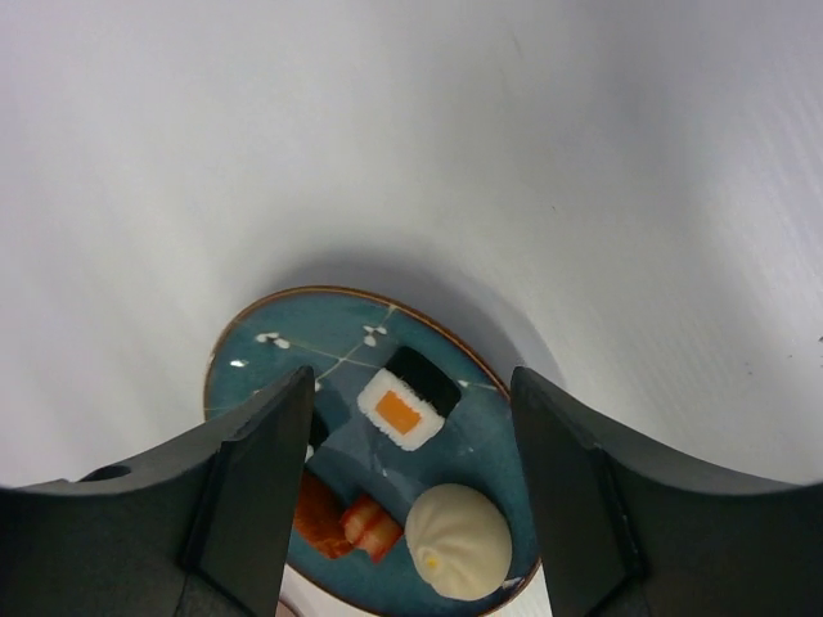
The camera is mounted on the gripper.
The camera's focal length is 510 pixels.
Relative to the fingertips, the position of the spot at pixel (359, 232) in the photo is higher.
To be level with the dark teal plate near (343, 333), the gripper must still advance 82mm.
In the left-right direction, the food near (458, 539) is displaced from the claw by 22mm to the right.
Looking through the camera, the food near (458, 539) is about 245mm away.
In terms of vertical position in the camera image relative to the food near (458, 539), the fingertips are further up.
